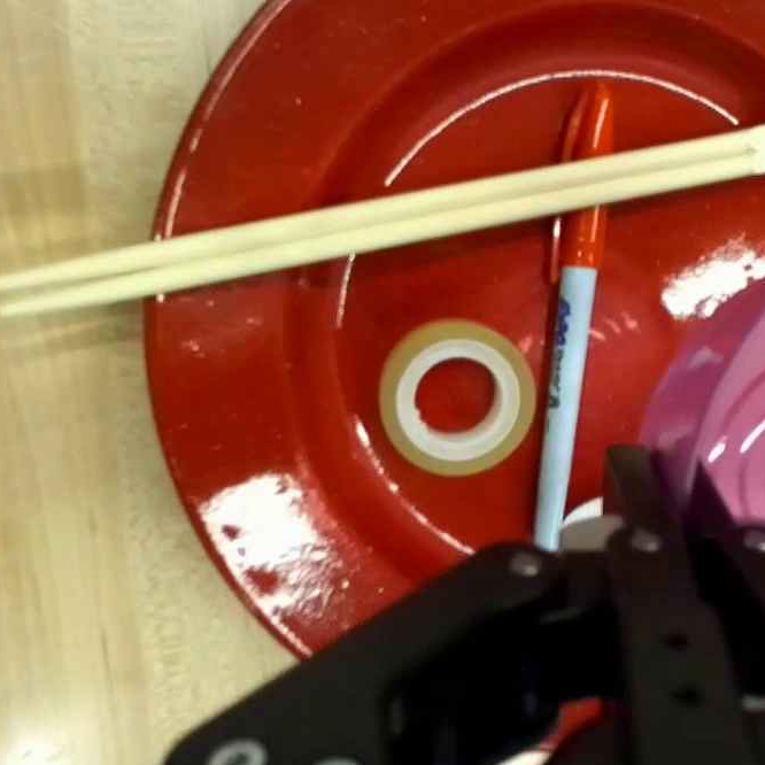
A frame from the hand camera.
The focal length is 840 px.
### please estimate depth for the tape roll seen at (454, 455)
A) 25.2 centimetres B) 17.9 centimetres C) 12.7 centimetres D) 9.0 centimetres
A

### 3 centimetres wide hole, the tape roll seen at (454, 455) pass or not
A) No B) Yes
A

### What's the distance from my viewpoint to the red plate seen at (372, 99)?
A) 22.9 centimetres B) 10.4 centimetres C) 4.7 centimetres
A

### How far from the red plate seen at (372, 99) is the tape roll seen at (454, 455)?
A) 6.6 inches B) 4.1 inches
B

